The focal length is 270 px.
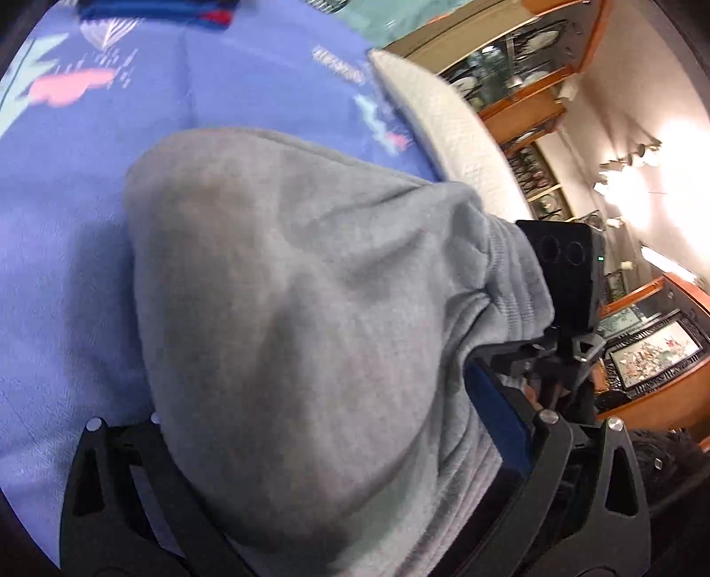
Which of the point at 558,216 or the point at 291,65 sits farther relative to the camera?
the point at 558,216

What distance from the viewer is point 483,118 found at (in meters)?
1.613

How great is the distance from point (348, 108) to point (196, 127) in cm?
32.4

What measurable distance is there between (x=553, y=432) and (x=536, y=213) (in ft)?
13.148

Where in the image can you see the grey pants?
[284,320]

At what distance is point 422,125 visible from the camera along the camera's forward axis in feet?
1.808

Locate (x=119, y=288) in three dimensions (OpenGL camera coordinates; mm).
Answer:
(-118, -3, -99)

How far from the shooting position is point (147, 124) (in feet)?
0.446

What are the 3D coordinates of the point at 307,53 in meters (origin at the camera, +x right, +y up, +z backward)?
(-0.083, 0.403, -0.350)

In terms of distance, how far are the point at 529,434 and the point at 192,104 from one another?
30.5 centimetres

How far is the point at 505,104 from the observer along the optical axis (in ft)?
4.724

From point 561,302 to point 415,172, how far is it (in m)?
0.464

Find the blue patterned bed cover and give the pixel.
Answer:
[66,248]

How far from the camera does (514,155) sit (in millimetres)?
2999

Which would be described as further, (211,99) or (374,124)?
(374,124)

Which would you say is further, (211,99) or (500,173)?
(500,173)

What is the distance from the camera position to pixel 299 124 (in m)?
0.282

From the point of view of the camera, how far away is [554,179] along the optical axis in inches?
107.15

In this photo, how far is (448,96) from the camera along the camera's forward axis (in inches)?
23.55
